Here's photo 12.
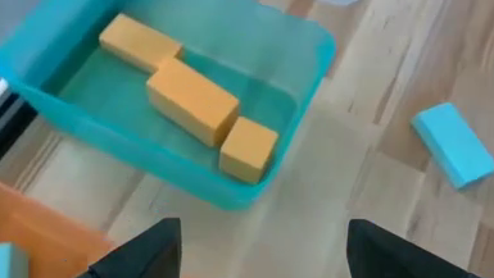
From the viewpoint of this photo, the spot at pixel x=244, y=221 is 27.6 centimeters away.
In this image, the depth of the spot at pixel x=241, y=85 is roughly 32.9 centimeters.
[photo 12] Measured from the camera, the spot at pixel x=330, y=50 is 26.8 centimeters away.
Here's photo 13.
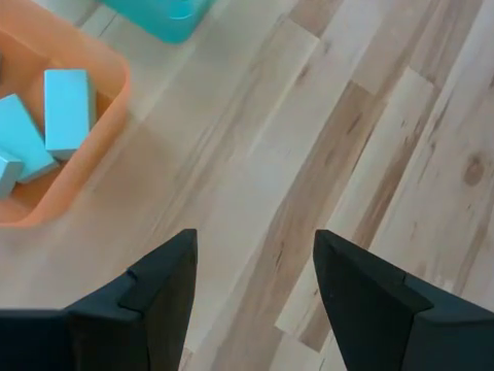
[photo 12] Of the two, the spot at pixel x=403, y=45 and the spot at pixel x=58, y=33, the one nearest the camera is the spot at pixel x=58, y=33.
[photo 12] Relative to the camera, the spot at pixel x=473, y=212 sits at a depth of 29.0 centimeters.
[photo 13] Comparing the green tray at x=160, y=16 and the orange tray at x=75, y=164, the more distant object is the green tray.
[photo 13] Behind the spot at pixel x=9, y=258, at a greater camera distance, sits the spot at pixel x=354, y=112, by 8.4 centimeters.
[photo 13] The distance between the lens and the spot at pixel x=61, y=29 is 21.6 centimeters.
